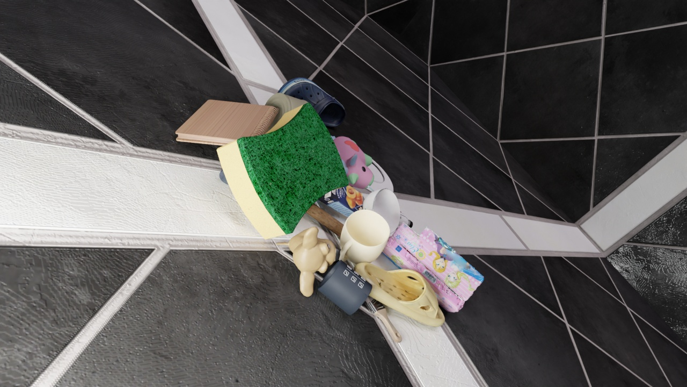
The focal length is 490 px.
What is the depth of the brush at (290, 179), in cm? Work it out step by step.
Edges: (235, 200), (336, 148)
Physical span across the line of sight ≈ 22.6 cm
Span in pixels = √((336 − 235)² + (200 − 148)²) = 114 px
Depth = focal length × physical span / span in pixels = 490 × 22.6 / 114 = 97.1 cm
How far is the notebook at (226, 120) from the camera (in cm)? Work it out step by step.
Edges: (176, 139), (277, 109)
Physical span across the line of sight ≈ 23.1 cm
Span in pixels = √((277 − 176)² + (139 − 109)²) = 105 px
Depth = focal length × physical span / span in pixels = 490 × 23.1 / 105 = 107.8 cm
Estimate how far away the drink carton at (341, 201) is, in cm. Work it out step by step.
Edges: (319, 200), (363, 200)
Physical span across the line of sight ≈ 10.5 cm
Span in pixels = 363 − 319 = 44 px
Depth = focal length × physical span / span in pixels = 490 × 10.5 / 44 = 116.9 cm
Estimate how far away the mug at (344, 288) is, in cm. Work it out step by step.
Edges: (326, 272), (364, 302)
Physical span across the line of sight ≈ 9.4 cm
Span in pixels = √((364 − 326)² + (302 − 272)²) = 48 px
Depth = focal length × physical span / span in pixels = 490 × 9.4 / 48 = 96.0 cm
